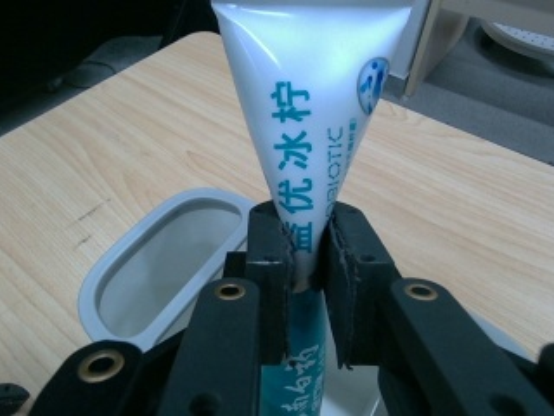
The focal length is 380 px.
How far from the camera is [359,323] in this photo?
7.8 centimetres

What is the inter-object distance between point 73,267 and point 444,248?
0.270 metres

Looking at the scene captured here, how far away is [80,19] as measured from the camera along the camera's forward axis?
4.367 feet

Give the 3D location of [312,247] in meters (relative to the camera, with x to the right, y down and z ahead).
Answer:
(0.009, 0.010, 0.093)

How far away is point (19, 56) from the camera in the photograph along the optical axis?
4.035 ft

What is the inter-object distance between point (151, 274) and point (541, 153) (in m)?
1.378

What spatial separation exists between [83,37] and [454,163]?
148.2cm

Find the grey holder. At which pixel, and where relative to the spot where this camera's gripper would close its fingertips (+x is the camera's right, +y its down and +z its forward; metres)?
(163,260), offset (-0.057, 0.017, 0.056)

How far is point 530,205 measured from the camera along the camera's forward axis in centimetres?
30.7

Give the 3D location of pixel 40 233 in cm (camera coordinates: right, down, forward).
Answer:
(-18.2, 1.9, 28.4)

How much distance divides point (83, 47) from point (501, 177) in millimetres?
1524

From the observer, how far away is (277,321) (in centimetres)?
7.9

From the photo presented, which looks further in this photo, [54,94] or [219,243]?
[54,94]

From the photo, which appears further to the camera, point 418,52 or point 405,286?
point 418,52

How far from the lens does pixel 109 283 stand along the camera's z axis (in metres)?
0.143

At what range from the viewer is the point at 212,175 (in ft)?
1.063

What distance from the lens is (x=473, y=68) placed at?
4.927 feet

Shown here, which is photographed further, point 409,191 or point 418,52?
point 418,52
